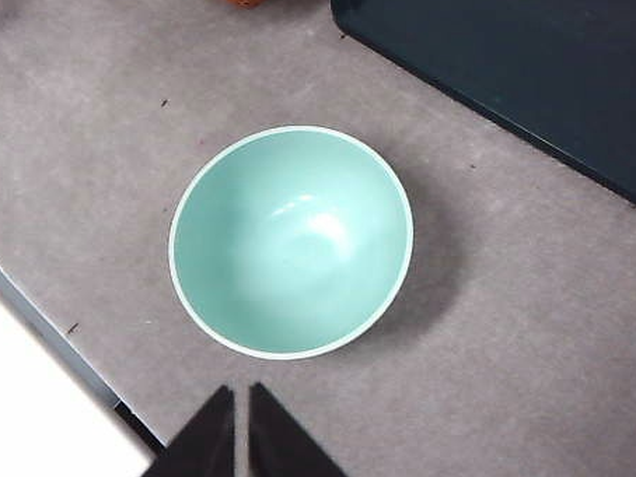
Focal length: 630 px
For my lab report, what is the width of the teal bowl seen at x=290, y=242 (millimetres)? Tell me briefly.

Somewhere near 119 mm.

